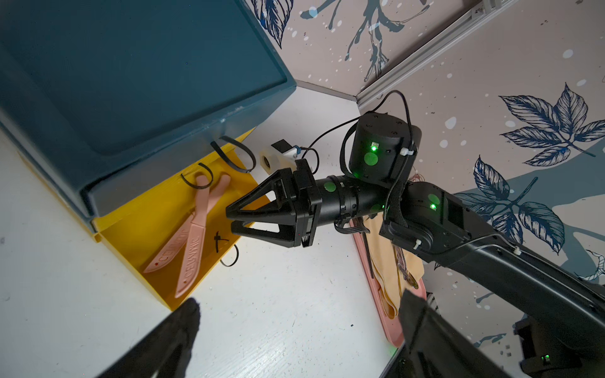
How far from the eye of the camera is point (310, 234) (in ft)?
0.76

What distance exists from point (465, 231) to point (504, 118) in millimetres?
575

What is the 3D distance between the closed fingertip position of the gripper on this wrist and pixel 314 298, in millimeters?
374

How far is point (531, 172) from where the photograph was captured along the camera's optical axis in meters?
0.55

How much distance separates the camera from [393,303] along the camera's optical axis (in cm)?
56.4

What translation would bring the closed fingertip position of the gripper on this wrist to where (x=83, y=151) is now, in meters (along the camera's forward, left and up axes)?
(0.004, 0.102, 0.065)

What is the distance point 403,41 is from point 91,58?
79.7 centimetres

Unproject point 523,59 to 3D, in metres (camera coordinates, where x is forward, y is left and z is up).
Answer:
(0.539, -0.568, 0.300)

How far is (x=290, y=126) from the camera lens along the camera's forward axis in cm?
53.2

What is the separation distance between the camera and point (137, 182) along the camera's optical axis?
132 millimetres

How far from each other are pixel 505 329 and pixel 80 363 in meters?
0.96

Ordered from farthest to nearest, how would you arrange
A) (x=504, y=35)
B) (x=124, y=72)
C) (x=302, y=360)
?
1. (x=504, y=35)
2. (x=302, y=360)
3. (x=124, y=72)

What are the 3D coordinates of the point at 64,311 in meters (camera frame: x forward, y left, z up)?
(0.223, 0.250, -0.125)

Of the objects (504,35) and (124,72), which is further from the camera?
(504,35)

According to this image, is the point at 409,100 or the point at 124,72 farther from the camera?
the point at 409,100

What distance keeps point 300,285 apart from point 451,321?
0.67 metres

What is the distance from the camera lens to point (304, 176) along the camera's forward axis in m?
0.23

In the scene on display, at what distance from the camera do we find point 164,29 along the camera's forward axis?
14.3 centimetres

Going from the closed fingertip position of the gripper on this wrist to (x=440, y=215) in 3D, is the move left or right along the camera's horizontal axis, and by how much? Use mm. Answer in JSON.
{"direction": "right", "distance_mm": 144}

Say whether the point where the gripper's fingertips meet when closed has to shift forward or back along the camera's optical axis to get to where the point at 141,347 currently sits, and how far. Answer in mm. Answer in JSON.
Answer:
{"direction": "back", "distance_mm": 30}

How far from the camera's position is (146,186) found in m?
0.15

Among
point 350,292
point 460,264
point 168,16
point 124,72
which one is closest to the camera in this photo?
point 124,72

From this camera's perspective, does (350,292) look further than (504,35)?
No

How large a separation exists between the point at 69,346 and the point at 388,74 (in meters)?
0.93

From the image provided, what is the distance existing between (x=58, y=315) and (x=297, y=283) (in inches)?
12.54

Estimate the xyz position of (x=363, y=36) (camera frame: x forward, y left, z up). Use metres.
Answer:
(0.603, -0.178, 0.395)

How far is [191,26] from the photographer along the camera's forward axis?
15.8cm
